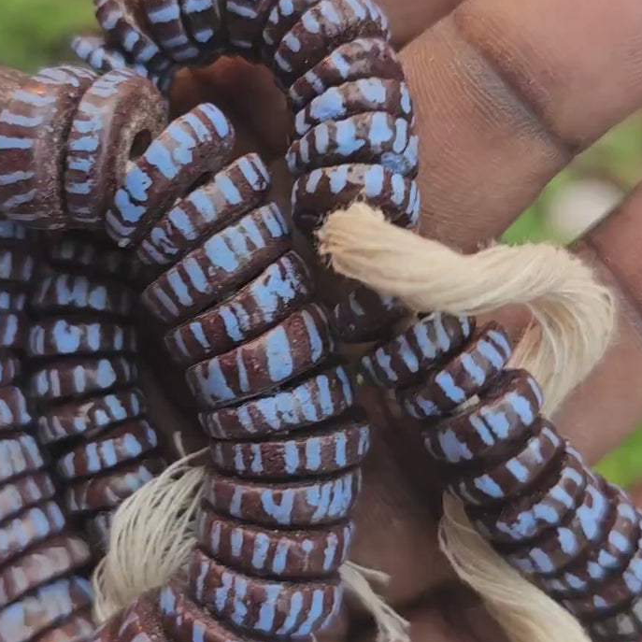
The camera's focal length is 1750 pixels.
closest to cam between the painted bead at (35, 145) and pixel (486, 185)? painted bead at (35, 145)
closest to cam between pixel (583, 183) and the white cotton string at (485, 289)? white cotton string at (485, 289)
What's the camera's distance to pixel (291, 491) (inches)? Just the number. 6.4
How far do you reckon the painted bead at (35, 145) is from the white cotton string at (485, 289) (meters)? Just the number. 0.044
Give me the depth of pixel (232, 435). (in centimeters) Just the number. 16.5
